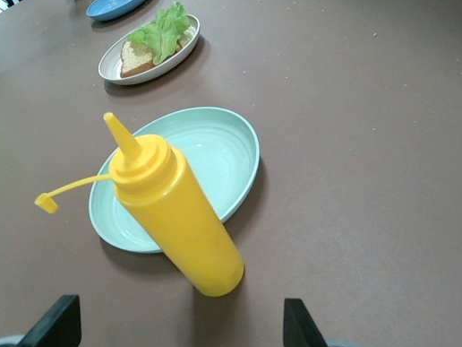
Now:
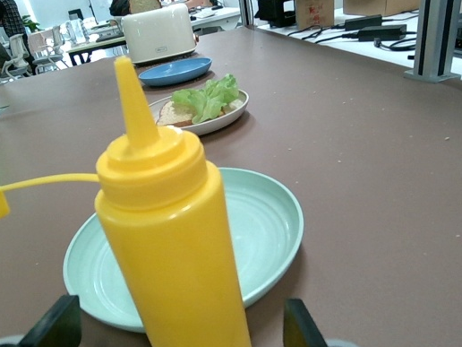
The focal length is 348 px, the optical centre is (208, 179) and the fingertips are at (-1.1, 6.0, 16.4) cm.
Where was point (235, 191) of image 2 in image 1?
[205, 126]
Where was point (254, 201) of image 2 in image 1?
[221, 131]
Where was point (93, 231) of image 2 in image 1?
[102, 187]
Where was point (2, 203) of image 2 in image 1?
[52, 204]
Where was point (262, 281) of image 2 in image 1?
[236, 198]
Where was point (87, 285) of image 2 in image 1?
[112, 228]
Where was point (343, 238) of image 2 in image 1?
[292, 148]
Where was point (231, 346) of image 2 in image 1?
[218, 250]
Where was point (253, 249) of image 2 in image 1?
[227, 173]
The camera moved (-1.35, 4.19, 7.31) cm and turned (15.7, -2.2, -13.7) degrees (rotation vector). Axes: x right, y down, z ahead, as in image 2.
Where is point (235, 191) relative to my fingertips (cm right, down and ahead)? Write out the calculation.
Match in image 1: (205, 126)
Lens distortion: small
Without the rotation = (205, 126) rotated by (-15.7, 2.2, 13.7) degrees = (220, 223)
Parallax in y = 223 - 191 = 32 px
Pixels from centre = 223 - 179 = 44 px
Depth = (focal length * move down - pixels from centre * move ahead) / parallax = (348 * 4.19 - 44 * 7.31) / 32 = (1458.12 - 321.64) / 32 = 1136.48 / 32 = 35.5 cm
Right of the camera = (x - centre x) * depth / focal length = (235 - 208) * 35.5 / 348 = 2.8 cm
Down from the camera = (y - centre y) * depth / focal length = (191 - 179) * 35.5 / 348 = 1.2 cm
From the fingertips = (right, down, depth) - fingertips = (2.8, 1.2, 35.5) - (-1.1, 6.0, 16.4) = (3.9, -4.8, 19.1) cm
Between the fingers? no
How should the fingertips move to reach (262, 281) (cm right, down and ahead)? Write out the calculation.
Match in image 1: (236, 198)
Lens distortion: small
Without the rotation = (236, 198) rotated by (-15.7, 2.2, 13.7) degrees = (234, 305)
Parallax in x = 234 - 262 = -28 px
Pixels from centre = 234 - 208 = 26 px
Depth = (focal length * move right - pixels from centre * move ahead) / parallax = (348 * (-1.35) - 26 * 7.31) / (-28) = (-469.8 - 190.06) / (-28) = -659.86 / (-28) = 23.6 cm
Right of the camera = (x - centre x) * depth / focal length = (262 - 208) * 23.6 / 348 = 3.7 cm
Down from the camera = (y - centre y) * depth / focal length = (281 - 179) * 23.6 / 348 = 6.9 cm
From the fingertips = (right, down, depth) - fingertips = (3.7, 6.9, 23.6) - (-1.1, 6.0, 16.4) = (4.8, 0.9, 7.2) cm
Between the fingers? no
